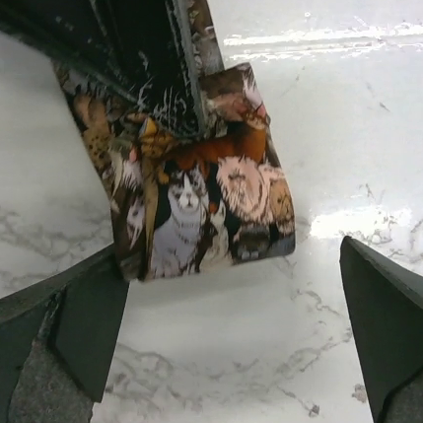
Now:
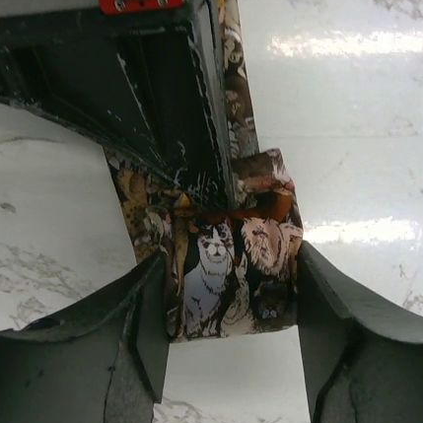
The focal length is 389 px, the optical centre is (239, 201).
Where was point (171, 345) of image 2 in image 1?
[134, 290]
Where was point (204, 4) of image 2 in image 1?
moved
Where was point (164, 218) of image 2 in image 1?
moved
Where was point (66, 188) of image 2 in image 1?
[6, 123]
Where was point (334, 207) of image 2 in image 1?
[294, 126]
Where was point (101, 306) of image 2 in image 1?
on the gripper
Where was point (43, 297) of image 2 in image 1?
out of view
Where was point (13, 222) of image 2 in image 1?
out of view
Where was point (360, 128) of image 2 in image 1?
[314, 41]
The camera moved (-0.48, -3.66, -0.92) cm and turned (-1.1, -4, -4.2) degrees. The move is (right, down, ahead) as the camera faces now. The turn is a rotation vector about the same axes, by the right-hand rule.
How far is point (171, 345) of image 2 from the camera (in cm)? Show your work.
Match in image 1: (134, 290)
Lens distortion: small
With the camera's turn undone = (134, 290) rotated by (1.1, 4, 4.2) degrees = (157, 274)
Parallax in y = 274 - 345 = -71 px
Pixels from centre = 274 - 201 = 73 px
Depth = (focal length × move down - pixels from centre × move ahead) / parallax = (389 × (-3.66) - 73 × (-0.92)) / (-71) = (-1423.74 - (-67.16)) / (-71) = -1356.58 / (-71) = 19.1 cm
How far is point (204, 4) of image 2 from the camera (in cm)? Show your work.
Match in image 1: it moved, so can't triangulate
Estimated depth ≈ 10.7 cm
